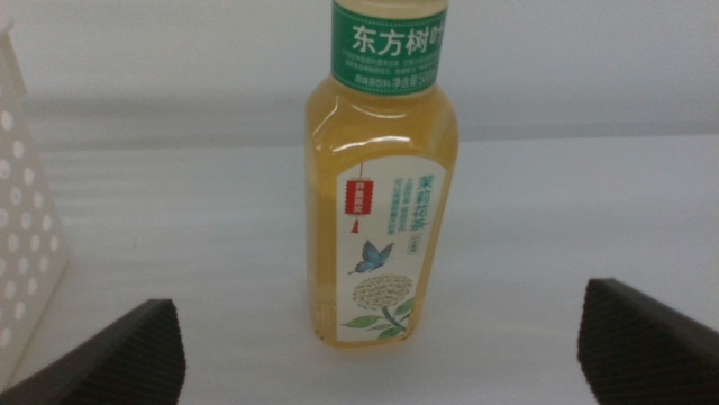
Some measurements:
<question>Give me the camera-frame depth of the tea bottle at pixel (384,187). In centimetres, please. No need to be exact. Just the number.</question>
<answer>20</answer>
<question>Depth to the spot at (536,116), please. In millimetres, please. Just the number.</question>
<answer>494</answer>
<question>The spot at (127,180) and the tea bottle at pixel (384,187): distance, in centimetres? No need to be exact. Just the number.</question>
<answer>25</answer>
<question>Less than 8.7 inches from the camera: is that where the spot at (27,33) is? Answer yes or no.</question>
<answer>no</answer>
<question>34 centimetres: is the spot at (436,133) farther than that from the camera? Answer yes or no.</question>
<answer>no</answer>
